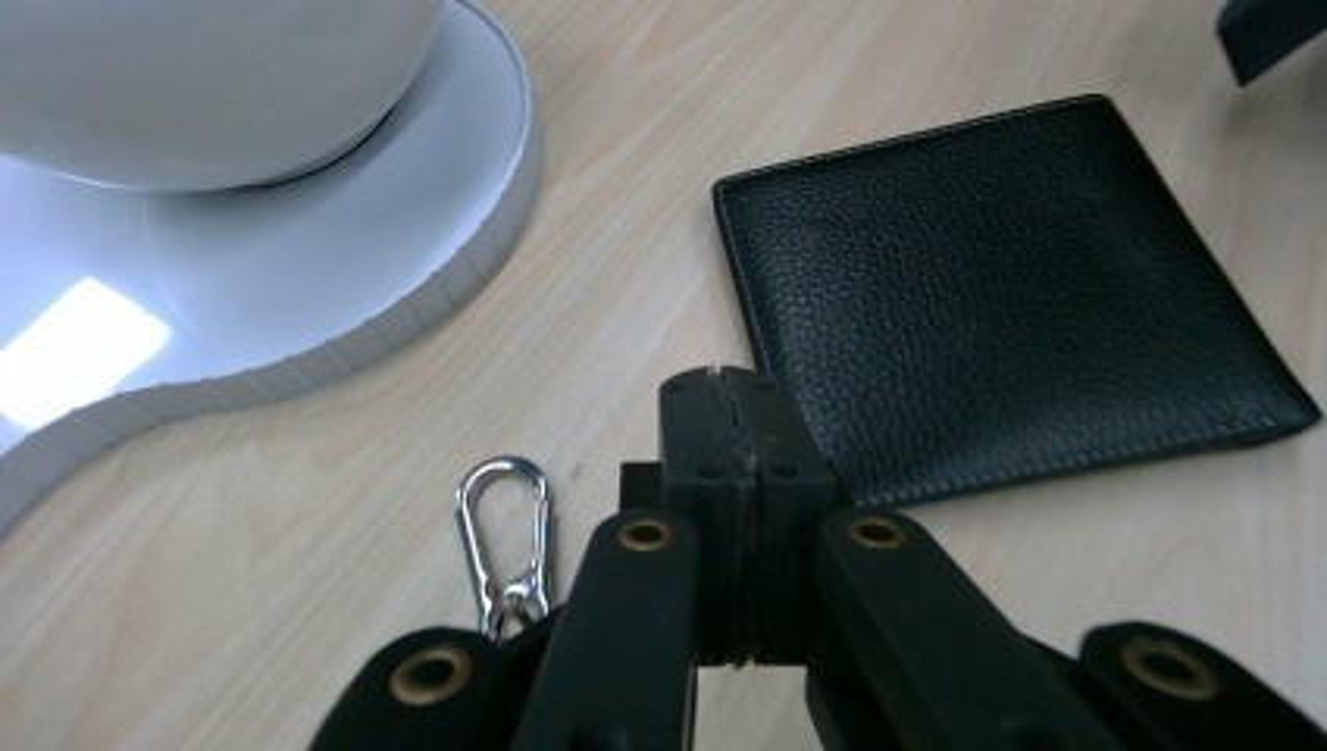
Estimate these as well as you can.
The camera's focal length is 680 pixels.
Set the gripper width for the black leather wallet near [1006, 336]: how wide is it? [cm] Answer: 11.1 cm.
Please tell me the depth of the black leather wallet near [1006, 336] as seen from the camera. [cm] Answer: 15.6 cm.
